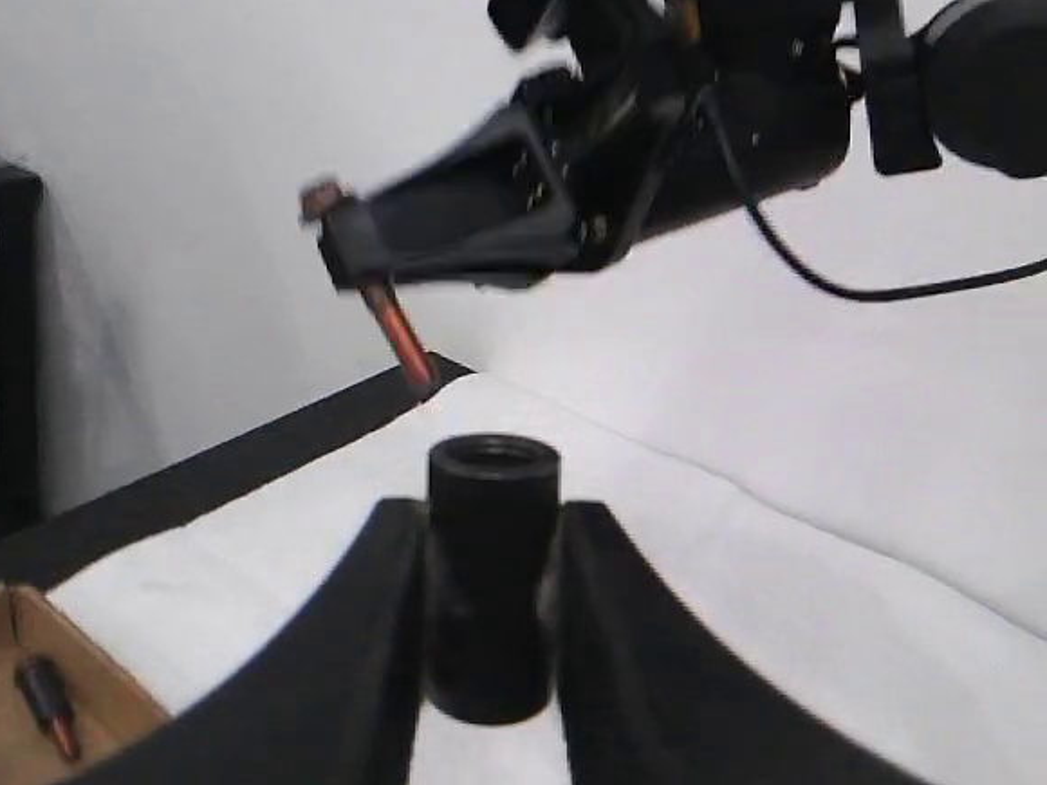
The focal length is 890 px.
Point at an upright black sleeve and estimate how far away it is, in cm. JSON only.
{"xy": [495, 618], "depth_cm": 10.5}
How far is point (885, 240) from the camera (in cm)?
61.5
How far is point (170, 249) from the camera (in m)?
1.148
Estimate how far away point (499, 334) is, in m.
0.877
